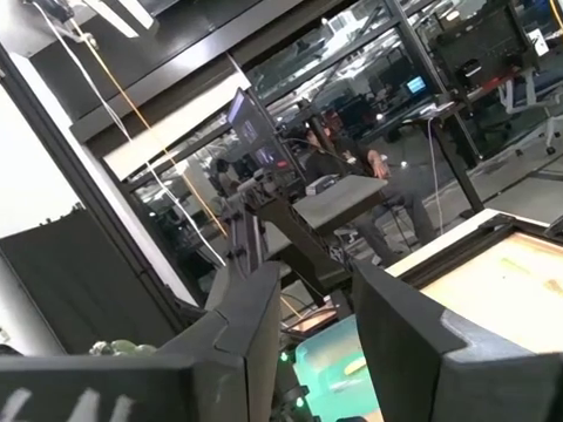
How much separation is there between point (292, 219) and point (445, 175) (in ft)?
10.848

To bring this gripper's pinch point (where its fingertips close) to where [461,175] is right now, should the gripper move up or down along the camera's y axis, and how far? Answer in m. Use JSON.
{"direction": "up", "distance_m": 0.288}

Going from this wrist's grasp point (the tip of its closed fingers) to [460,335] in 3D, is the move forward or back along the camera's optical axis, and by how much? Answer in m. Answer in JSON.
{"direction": "back", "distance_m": 0.045}

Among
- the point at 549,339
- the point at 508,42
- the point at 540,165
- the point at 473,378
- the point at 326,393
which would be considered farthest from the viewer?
the point at 540,165

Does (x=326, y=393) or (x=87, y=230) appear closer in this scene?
(x=326, y=393)

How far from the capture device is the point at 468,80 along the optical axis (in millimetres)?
2275

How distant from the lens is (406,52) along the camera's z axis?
11.767 ft

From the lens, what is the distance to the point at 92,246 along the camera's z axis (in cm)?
337.4

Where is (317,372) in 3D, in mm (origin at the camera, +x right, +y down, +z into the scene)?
(70, 315, 740)

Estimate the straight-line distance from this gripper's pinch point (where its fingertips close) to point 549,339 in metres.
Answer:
0.568

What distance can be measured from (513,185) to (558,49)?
1.233 m

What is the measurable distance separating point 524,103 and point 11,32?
14.470ft

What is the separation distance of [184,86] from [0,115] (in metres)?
1.834

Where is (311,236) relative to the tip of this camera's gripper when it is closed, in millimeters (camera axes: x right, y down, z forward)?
(47, 31, 637)

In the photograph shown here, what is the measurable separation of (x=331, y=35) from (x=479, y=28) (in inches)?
64.20

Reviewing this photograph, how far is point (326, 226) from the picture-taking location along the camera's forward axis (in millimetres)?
1259

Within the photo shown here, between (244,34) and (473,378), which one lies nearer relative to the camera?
(473,378)

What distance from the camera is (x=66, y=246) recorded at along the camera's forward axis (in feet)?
10.624

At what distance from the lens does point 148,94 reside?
3595mm

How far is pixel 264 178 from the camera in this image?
671mm

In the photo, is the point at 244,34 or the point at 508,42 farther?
the point at 244,34

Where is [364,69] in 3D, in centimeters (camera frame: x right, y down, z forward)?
(79.5, -135.6, 363.0)

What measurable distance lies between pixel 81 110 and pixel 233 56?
155.0 centimetres

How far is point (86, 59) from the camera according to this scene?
11.652ft

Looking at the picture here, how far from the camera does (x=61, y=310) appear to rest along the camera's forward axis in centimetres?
297.3

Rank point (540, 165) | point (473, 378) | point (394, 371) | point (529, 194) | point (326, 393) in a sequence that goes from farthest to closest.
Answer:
1. point (540, 165)
2. point (529, 194)
3. point (326, 393)
4. point (394, 371)
5. point (473, 378)

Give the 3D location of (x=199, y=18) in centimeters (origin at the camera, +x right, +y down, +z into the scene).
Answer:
(-74.9, -177.6, 348.8)
